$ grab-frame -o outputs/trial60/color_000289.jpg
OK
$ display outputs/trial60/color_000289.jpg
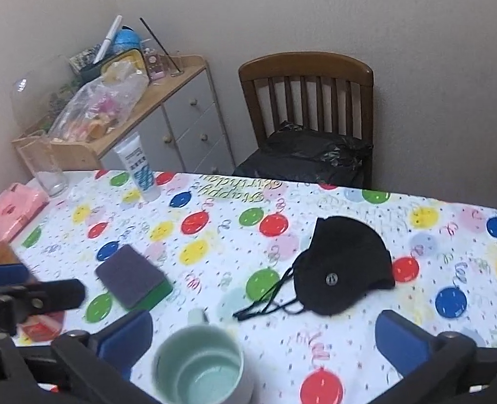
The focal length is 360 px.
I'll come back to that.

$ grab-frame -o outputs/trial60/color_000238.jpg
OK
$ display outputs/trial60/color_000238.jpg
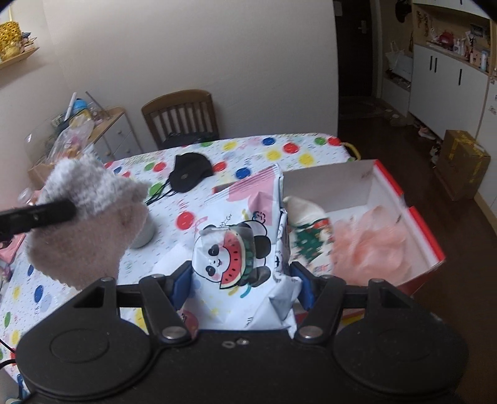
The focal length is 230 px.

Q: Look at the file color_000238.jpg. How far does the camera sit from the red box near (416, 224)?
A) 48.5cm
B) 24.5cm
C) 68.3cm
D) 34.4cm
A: B
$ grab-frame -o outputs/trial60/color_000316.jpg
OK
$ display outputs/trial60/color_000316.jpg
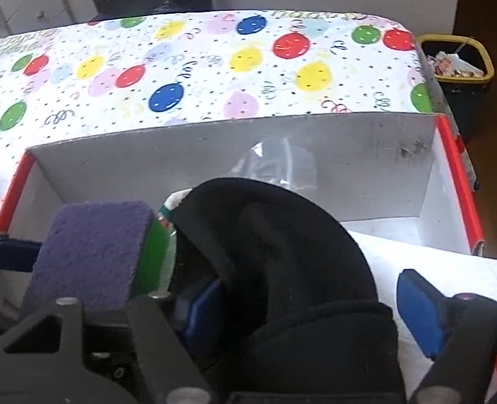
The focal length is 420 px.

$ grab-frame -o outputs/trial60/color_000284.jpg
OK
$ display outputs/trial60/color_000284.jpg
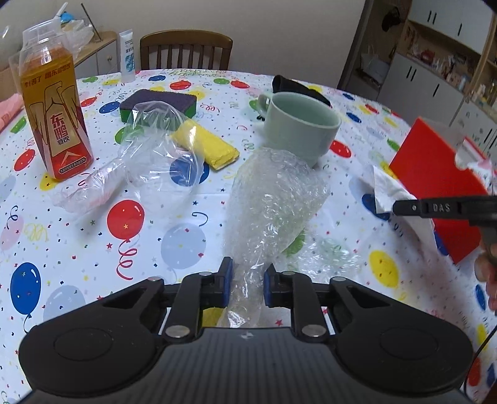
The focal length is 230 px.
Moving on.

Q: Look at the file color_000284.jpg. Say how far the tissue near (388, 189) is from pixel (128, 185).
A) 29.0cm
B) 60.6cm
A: A
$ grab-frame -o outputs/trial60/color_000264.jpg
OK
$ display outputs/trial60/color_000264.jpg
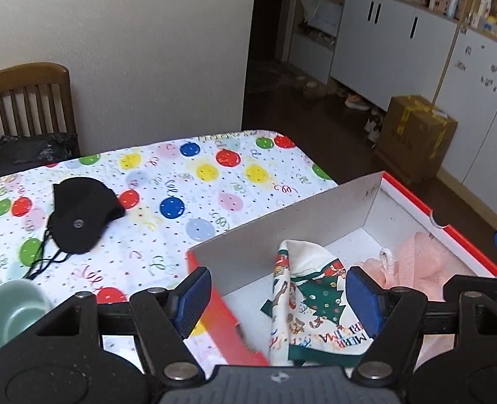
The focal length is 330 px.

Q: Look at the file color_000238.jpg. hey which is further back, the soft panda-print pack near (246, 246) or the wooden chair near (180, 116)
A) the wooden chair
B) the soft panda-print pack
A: A
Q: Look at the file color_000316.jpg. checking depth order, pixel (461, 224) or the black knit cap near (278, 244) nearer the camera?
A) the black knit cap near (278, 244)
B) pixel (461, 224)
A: A
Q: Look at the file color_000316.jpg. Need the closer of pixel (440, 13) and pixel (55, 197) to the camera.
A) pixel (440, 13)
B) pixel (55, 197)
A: B
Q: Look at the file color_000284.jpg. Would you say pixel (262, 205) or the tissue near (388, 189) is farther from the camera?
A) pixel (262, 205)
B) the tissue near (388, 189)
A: B
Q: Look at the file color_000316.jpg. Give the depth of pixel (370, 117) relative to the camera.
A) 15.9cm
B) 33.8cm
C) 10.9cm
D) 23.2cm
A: D
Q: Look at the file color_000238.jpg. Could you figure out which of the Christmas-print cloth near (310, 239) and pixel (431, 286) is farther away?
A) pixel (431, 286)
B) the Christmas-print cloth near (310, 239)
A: A
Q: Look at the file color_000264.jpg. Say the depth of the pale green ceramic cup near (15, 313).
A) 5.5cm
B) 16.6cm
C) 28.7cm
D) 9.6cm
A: C
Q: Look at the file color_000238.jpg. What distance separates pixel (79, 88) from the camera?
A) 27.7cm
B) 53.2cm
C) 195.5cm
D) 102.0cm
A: D
